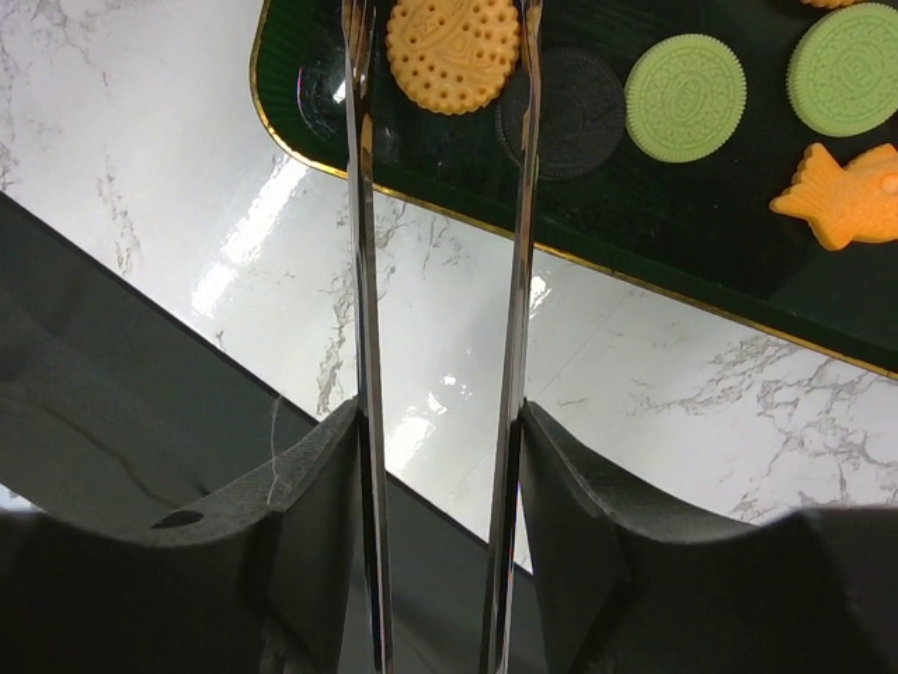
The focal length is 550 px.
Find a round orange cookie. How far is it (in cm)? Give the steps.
Location: (451, 48)
Edges: (387, 56), (517, 56)
Span in pixels = 517 - 387 = 130 px
Physical span ≈ 4.6 cm
Distance = focal length * physical span / span in pixels = 550 * 4.6 / 130 = 19.5 cm
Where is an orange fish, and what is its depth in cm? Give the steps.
Location: (849, 204)
Edges: (834, 159), (834, 249)
Span in pixels = 249 - 159 = 90 px
Physical span ≈ 3.4 cm
Distance = focal length * physical span / span in pixels = 550 * 3.4 / 90 = 20.8 cm
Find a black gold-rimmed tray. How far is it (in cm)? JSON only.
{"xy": [688, 230], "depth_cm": 22.0}
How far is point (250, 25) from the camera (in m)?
0.207
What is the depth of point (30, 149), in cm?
21.9
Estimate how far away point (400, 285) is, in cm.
23.2
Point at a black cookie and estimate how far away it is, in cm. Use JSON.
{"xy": [584, 106], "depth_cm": 19.7}
